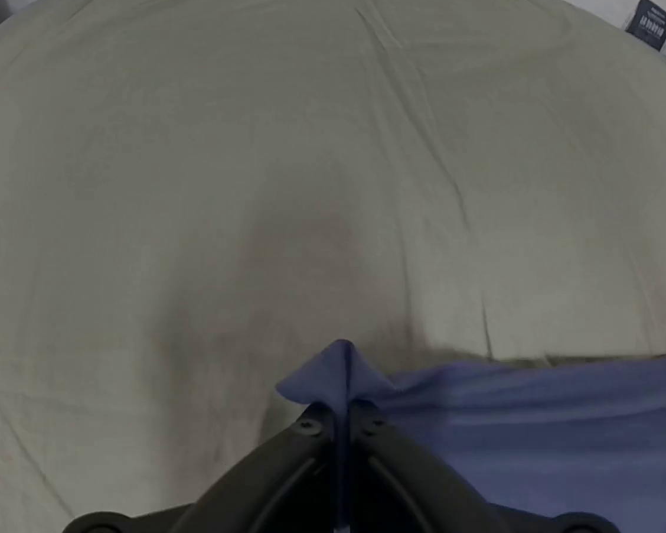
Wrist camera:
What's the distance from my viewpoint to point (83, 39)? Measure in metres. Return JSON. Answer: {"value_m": 0.259}
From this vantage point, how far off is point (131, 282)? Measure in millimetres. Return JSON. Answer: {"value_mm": 141}
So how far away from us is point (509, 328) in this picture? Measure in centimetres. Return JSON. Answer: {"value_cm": 14.1}
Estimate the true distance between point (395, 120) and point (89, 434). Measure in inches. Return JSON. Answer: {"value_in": 9.3}
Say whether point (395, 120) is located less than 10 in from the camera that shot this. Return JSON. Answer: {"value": true}
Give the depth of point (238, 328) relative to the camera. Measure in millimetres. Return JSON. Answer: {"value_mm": 136}
